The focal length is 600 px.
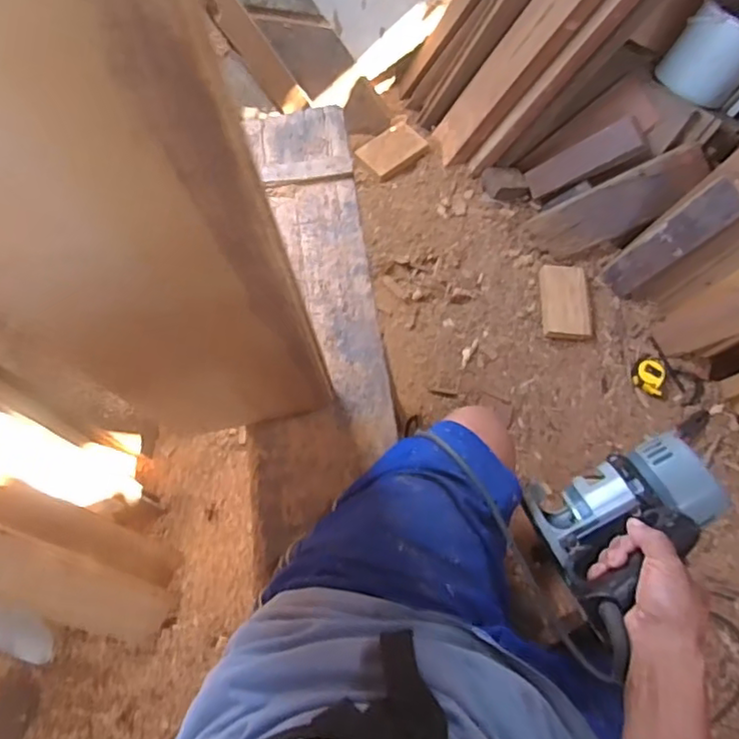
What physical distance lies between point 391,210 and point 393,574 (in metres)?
1.06

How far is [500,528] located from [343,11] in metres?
1.32

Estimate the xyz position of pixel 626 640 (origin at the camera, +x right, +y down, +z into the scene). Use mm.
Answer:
(214, 222, 549)

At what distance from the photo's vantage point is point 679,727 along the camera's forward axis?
1.627ft

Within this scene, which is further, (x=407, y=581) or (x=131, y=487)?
(x=131, y=487)

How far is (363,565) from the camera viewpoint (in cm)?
57.7

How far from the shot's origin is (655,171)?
1284mm

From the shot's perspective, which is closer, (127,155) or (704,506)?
(127,155)

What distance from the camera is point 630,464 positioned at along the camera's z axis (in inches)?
28.64

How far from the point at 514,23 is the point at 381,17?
356mm

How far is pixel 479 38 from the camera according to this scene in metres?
1.34

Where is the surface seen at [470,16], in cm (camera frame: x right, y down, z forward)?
(24.2, -85.1, 136.0)

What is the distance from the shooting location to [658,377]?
134.8 centimetres

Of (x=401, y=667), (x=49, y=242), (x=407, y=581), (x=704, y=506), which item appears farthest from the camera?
(x=704, y=506)

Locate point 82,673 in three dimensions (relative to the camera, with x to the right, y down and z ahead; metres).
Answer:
(-0.453, 0.469, 0.998)

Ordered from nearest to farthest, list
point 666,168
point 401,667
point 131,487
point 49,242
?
point 49,242
point 401,667
point 131,487
point 666,168

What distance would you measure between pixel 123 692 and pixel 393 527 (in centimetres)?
66.4

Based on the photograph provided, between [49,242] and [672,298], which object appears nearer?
[49,242]

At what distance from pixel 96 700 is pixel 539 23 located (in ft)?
4.88

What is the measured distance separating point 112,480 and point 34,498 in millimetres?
271

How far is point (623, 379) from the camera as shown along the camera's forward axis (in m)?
1.37

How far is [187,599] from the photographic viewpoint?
1.06 m

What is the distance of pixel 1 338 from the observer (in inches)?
33.67
